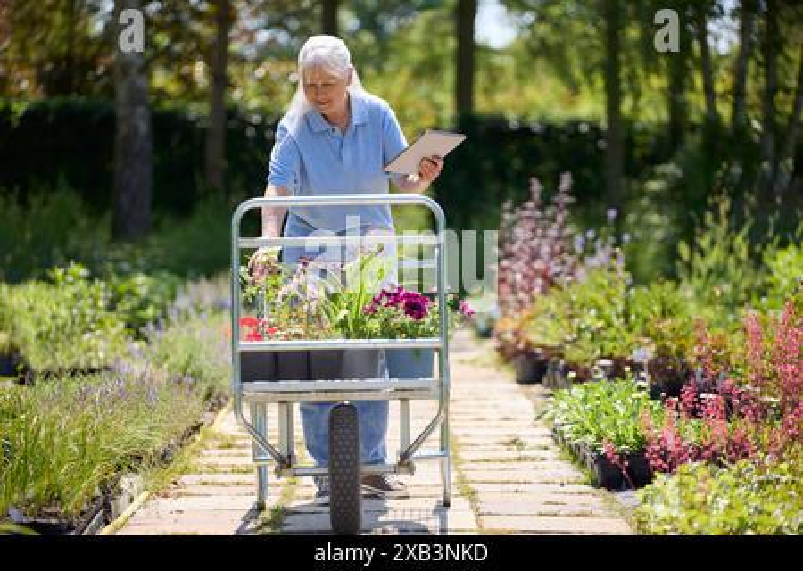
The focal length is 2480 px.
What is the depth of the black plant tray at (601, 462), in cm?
860.2
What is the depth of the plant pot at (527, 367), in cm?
1336.5
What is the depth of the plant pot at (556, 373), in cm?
1257.7
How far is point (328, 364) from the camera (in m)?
7.34
